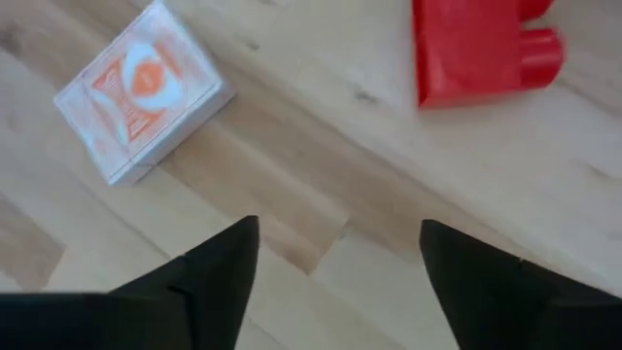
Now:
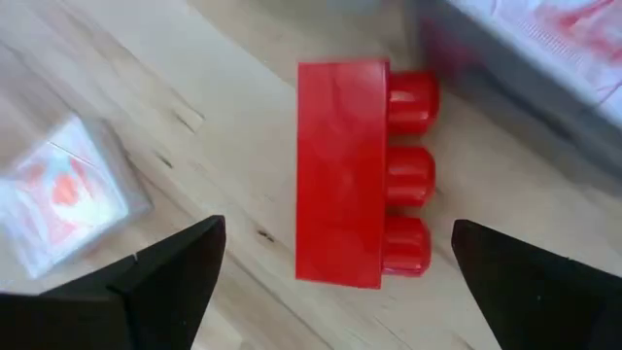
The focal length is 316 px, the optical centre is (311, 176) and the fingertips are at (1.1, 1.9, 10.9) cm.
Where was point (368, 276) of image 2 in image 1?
[510, 70]
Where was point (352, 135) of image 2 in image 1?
out of view
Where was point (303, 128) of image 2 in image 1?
out of view
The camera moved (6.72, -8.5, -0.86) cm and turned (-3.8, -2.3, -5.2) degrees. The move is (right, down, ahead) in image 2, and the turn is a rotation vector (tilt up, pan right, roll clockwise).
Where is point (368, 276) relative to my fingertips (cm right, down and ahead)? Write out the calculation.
In image 1: (510, 70)
Lens distortion: small
Corrected for the turn = (510, 70) rotated by (3.8, 2.3, 5.2) degrees = (544, 63)
Disparity in y = 63 − 276 = -213 px
Pixels from centre = 63 − 176 = -113 px
Depth = (focal length × move down − pixels from centre × move ahead) / disparity = (316 × (-8.5) − (-113) × (-0.86)) / (-213) = (-2686 − 97.18) / (-213) = -2783.18 / (-213) = 13.1 cm
Right of the camera = (x − centre x) × depth / focal length = (368 − 311) × 13.1 / 316 = 2.4 cm
Down from the camera = (y − centre y) × depth / focal length = (276 − 176) × 13.1 / 316 = 4.1 cm
Offset = (right, down, depth) − fingertips = (2.4, 4.1, 13.1) − (1.1, 1.9, 10.9) = (1.3, 2.2, 2.2) cm
Between the fingers? no
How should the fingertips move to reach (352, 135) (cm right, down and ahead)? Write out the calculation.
In image 1: out of view, so can't triangulate
Depth by eye ≈ 12.9 cm
Right of the camera = (x − centre x) × depth / focal length = (352 − 311) × 12.9 / 316 = 1.7 cm
Down from the camera = (y − centre y) × depth / focal length = (135 − 176) × 12.9 / 316 = -1.7 cm
Offset = (right, down, depth) − fingertips = (1.7, -1.7, 12.9) − (1.1, 1.9, 10.9) = (0.6, -3.6, 2.0) cm
Between the fingers? no
